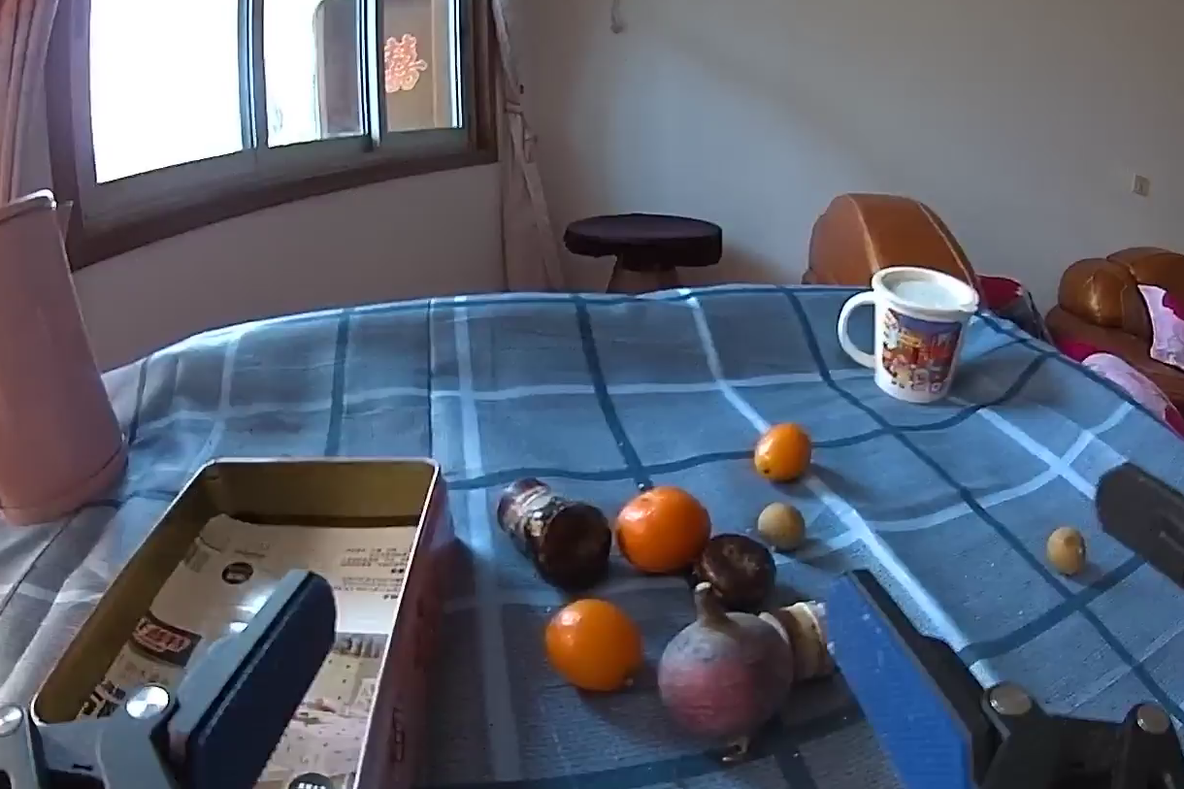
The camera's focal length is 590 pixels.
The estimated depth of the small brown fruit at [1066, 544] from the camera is 25.1 cm.
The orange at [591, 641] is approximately 3.8 cm in width.
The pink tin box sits 32.2 cm from the camera.
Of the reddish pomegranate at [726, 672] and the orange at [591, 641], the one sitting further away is the orange.
